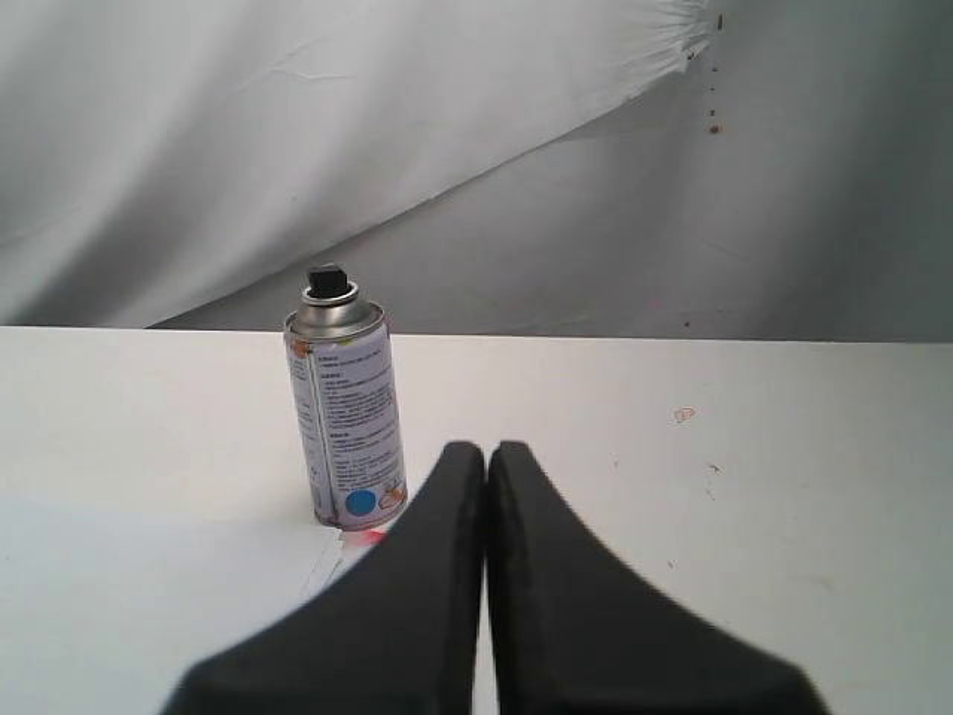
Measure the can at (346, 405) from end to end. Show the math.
True span ≈ 17.0 cm
Edges: (326, 266), (364, 528)
Span in pixels = √((364 - 326)² + (528 - 266)²) = 265 px
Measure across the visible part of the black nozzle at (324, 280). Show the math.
True span ≈ 2.3 cm
Edges: (309, 283), (347, 278)
Span in pixels = √((347 - 309)² + (283 - 278)²) = 38 px
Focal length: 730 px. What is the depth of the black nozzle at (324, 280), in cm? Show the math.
Distance from the camera = focal length · true span / span in pixels = 730 · 2.3 / 38 = 44.2 cm
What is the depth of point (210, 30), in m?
0.945
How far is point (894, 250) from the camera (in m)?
0.965
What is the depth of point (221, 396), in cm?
65.9
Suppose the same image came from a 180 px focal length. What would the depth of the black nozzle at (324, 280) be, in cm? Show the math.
Distance from the camera = focal length · true span / span in pixels = 180 · 2.3 / 38 = 10.9 cm
